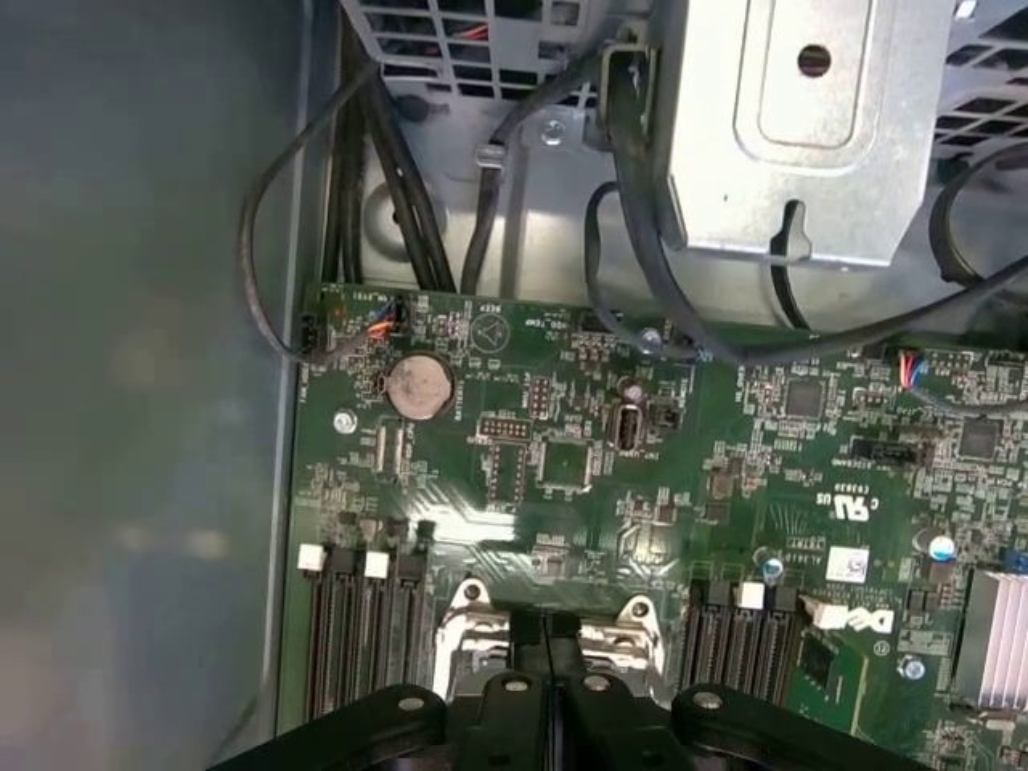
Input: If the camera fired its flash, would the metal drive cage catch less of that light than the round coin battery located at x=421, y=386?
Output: no
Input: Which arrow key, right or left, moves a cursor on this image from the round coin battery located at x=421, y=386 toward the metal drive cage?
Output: right
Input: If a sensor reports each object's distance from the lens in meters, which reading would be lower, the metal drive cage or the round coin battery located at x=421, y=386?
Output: the metal drive cage
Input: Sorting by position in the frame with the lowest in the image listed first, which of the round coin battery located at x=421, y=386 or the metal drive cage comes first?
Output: the round coin battery
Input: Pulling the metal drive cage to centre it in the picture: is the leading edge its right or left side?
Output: left
